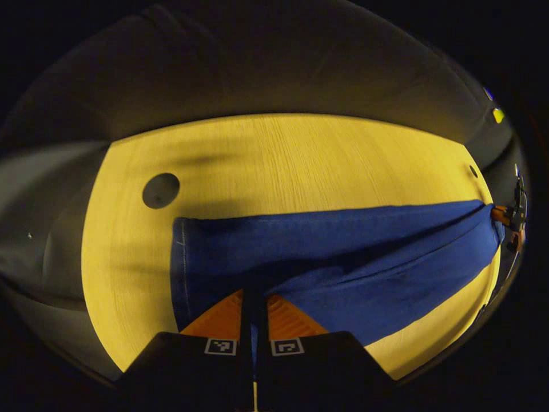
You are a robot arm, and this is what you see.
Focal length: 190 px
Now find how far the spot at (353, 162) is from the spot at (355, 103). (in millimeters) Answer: 116
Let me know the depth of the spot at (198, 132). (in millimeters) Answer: 241
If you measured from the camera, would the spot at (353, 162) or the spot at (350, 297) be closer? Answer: spot at (350, 297)
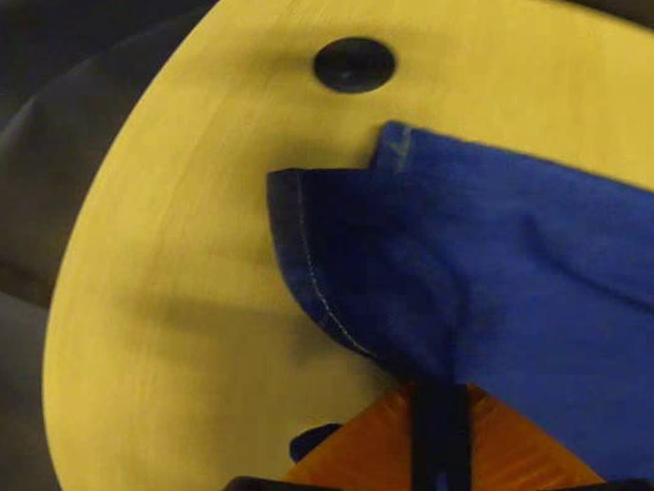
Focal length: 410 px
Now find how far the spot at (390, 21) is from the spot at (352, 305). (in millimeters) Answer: 207
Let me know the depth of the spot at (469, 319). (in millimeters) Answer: 167
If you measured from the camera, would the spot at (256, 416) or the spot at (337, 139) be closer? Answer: spot at (256, 416)
